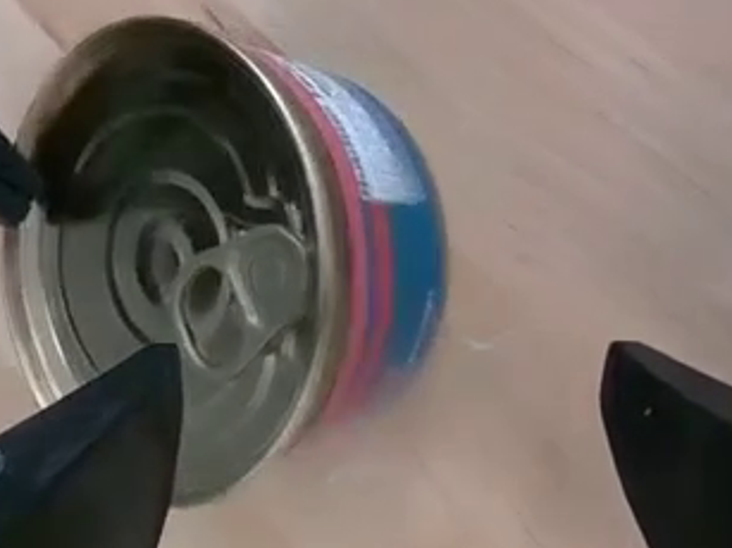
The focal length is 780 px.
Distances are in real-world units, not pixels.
The Euclidean distance from pixel (263, 17) to pixel (704, 89) measures 0.096 metres.
Of pixel (263, 17) and pixel (306, 380), the shallower in depth is pixel (306, 380).
The direct distance between pixel (442, 365) and pixel (716, 127) works out to 0.065 metres.
The direct distance between pixel (306, 380) and pixel (337, 48) works out to 0.077 metres.
Of pixel (337, 48) and pixel (704, 89), the one in front from the camera's view is pixel (704, 89).
